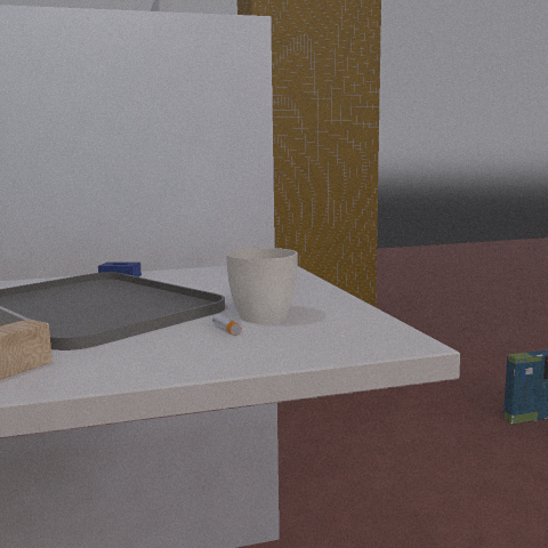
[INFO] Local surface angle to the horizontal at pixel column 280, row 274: 87°
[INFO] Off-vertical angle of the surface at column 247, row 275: 3°
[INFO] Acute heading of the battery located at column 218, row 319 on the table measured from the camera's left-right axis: 60°
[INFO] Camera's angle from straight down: 79°
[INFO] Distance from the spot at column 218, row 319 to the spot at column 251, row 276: 6 cm
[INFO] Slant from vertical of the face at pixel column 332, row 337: 90°
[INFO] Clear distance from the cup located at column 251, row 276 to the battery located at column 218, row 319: 2 cm
